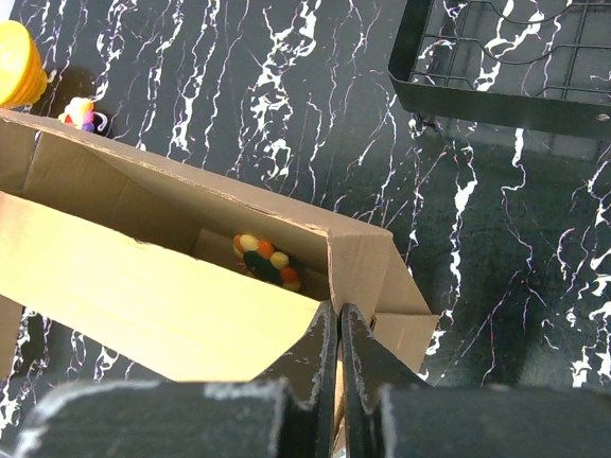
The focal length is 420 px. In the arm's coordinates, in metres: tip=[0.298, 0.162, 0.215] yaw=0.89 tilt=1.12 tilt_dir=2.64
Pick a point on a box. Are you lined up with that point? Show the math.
Box: at (163, 264)
Spot straight below the gripper: (430, 334)
Offset right in the image ~ -0.094 m
Offset up in the image ~ 0.027 m
Image right, in the arm's axes = (cos(yaw), sin(yaw)) = (cos(0.89), sin(0.89)) = (0.629, 0.777)
Image up, in the arm's axes = (-sin(yaw), cos(yaw)) = (-0.777, 0.629)
Move = offset right * image right + offset up * image up = -0.094 * (0.629, 0.777) + 0.027 * (-0.777, 0.629) = (-0.080, -0.056) m
Target = tip + move = (0.298, 0.162) + (-0.080, -0.056) = (0.218, 0.106) m
Length of the move = sqrt((-0.080)**2 + (-0.056)**2) = 0.098 m
Lined up (within 0.02 m)? 0.098 >= 0.02, so no
